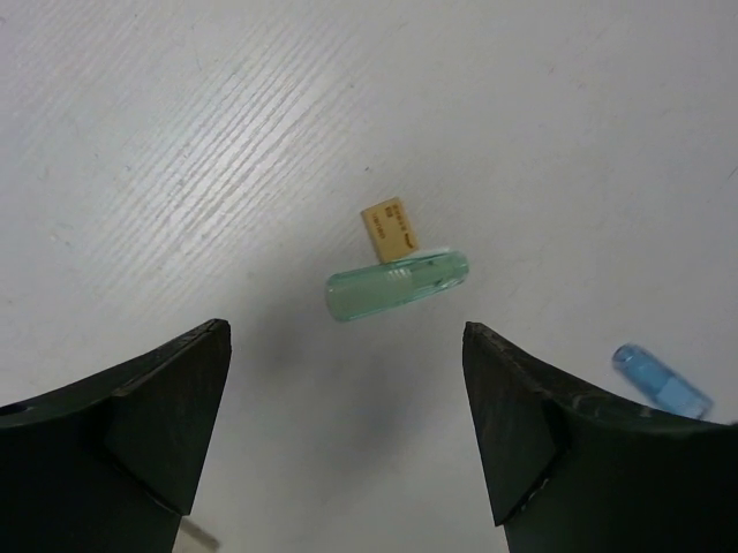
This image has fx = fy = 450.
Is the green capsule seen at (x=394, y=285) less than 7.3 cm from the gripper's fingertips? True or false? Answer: False.
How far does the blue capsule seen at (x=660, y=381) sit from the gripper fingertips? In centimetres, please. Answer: 25.9 cm.
